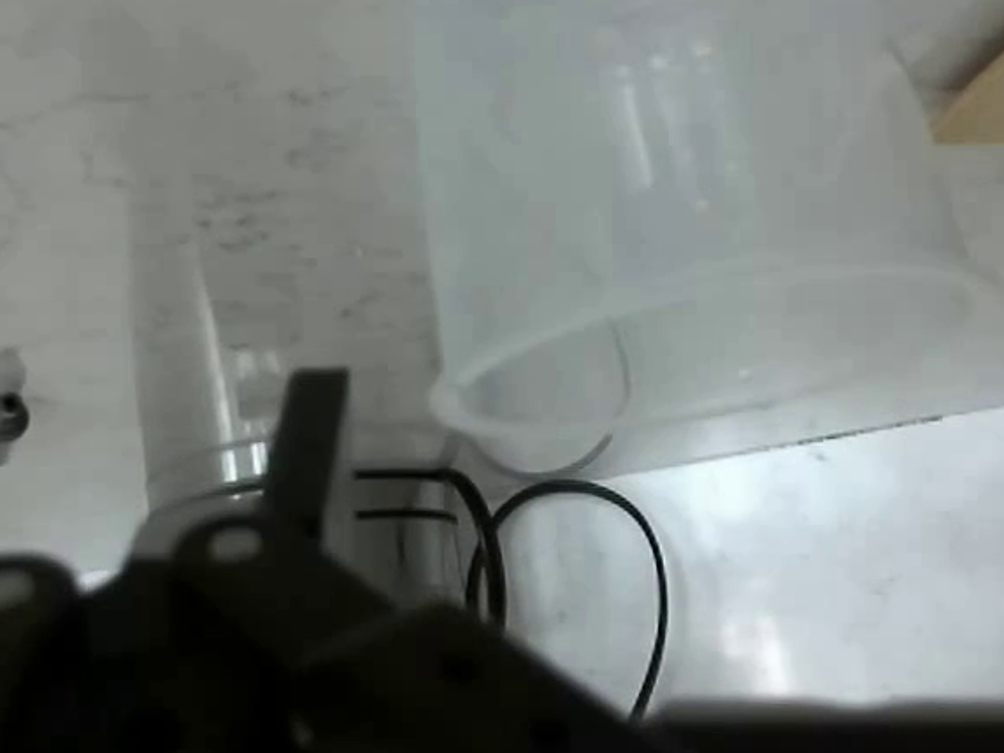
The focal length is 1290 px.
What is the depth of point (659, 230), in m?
0.125
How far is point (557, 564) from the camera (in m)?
0.638
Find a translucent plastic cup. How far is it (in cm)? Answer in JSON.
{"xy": [697, 260], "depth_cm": 12.3}
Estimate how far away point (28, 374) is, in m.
0.329
